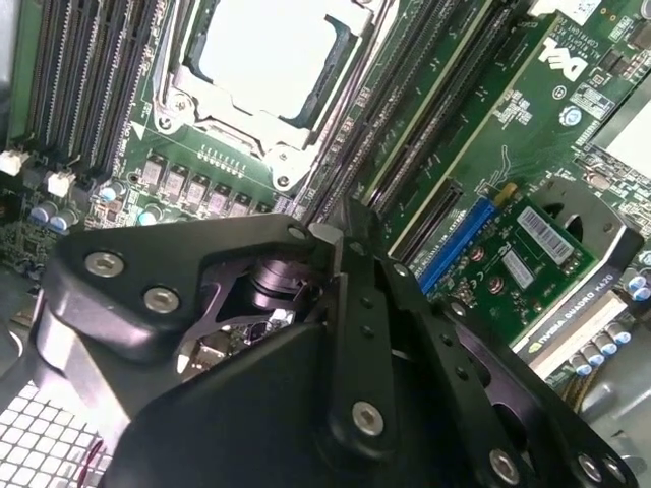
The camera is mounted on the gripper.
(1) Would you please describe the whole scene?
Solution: A black robotic gripper reaches over a green Dell computer motherboard. The board has memory slots, a metal-framed processor area, expansion slots and an Nvidia Quadro graphics card. A light-coloured grid surface shows in the lower left corner.
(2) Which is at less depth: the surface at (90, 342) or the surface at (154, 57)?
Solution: the surface at (90, 342)
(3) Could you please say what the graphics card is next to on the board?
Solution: The graphics card is next to a blue expansion slot on the green circuit board.
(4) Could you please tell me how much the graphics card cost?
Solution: I can't tell what the graphics card cost from this photo.
